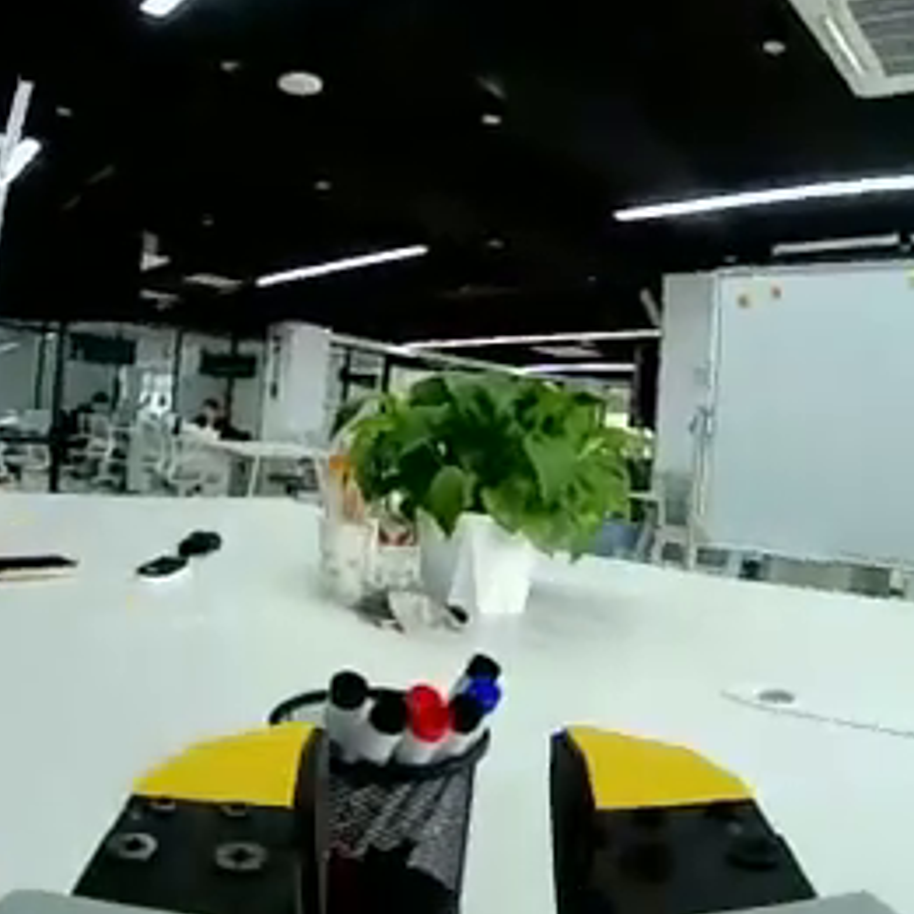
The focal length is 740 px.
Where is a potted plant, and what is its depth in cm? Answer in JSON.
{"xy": [509, 464], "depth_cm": 80.8}
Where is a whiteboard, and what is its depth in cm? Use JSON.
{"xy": [873, 386], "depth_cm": 123.3}
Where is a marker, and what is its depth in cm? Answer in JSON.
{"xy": [344, 698], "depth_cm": 24.3}
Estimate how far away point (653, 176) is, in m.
4.079
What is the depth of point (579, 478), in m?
0.841
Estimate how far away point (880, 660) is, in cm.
64.9
